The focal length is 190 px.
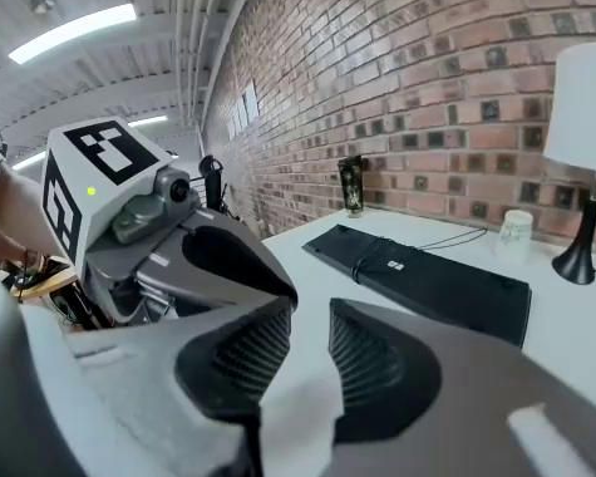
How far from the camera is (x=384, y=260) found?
341 millimetres

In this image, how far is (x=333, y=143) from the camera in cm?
71.5

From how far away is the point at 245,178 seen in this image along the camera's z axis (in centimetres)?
206.1

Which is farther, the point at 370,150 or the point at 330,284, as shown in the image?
the point at 370,150

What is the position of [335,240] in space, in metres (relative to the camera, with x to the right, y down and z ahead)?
(0.089, 0.006, 0.446)

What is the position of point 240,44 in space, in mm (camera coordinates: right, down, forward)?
(-546, -1648, 1095)

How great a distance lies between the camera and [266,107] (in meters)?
1.09

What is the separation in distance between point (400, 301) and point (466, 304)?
0.09 m

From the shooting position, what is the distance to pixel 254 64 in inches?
40.26

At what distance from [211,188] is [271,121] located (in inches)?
29.18

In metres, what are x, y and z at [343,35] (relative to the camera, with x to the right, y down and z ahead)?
(0.155, -0.713, 0.429)

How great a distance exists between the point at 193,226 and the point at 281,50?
1161 millimetres

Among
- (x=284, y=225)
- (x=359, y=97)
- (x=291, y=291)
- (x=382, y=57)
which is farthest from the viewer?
(x=284, y=225)

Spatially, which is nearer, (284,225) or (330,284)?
(330,284)

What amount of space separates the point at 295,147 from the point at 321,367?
997 mm

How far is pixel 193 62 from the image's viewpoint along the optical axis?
1.75 metres

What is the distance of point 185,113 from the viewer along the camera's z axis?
3.59m

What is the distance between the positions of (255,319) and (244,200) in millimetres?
2489

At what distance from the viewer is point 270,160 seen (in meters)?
1.30

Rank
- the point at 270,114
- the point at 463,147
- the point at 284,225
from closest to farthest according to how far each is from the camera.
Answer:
1. the point at 463,147
2. the point at 270,114
3. the point at 284,225

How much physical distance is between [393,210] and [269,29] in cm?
128.3

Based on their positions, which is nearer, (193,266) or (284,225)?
(193,266)

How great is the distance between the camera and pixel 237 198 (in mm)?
2772
